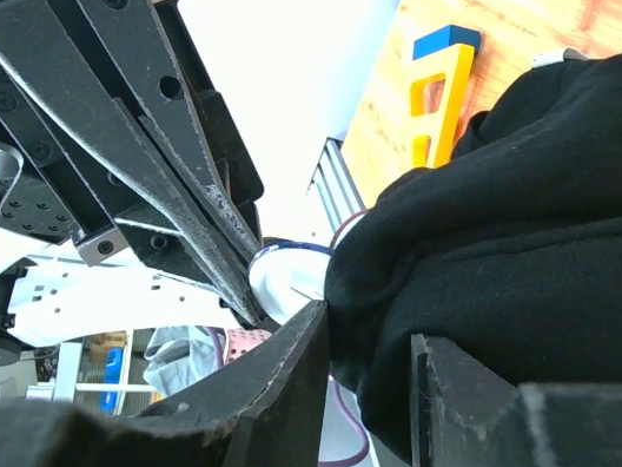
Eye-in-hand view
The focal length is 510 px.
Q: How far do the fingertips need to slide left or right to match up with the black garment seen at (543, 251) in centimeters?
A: 4.6 cm right
